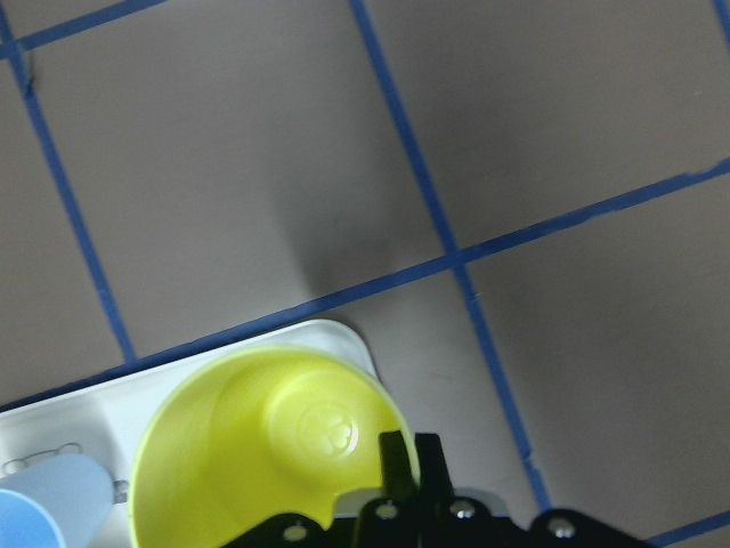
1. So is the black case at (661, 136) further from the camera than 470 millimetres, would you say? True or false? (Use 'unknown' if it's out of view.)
unknown
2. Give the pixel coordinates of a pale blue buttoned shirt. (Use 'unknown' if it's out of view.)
unknown
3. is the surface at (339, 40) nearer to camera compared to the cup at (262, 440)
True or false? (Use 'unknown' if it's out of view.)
False.
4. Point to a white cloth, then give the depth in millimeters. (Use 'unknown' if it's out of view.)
unknown
